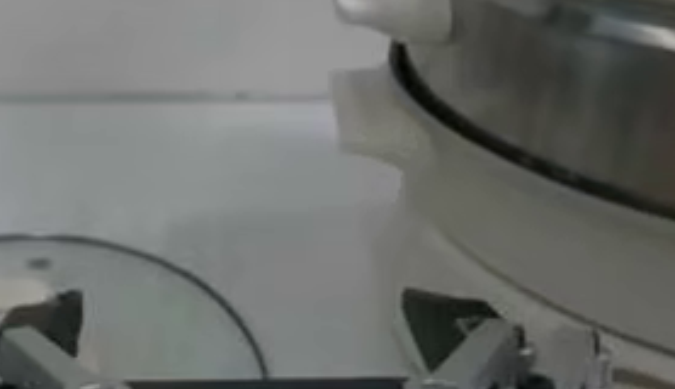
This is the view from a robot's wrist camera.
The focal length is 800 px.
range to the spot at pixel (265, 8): 66 centimetres
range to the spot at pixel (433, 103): 35 centimetres
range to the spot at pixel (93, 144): 60 centimetres
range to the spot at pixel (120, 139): 61 centimetres
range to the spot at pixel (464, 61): 32 centimetres
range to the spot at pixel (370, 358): 43 centimetres
